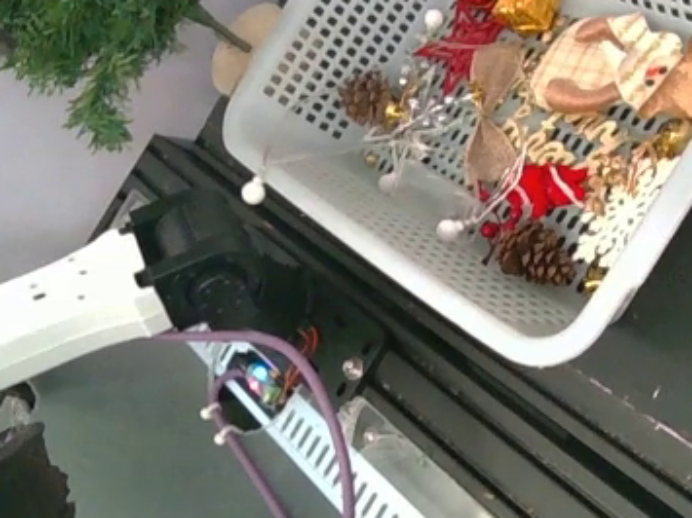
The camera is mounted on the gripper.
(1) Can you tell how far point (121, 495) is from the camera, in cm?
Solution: About 68.8cm.
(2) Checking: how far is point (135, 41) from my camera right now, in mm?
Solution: About 512mm.
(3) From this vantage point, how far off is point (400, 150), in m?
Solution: About 0.584m.
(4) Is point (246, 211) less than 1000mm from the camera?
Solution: Yes.
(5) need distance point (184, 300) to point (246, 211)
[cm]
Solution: About 20.9cm.
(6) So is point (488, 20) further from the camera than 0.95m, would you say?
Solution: No.
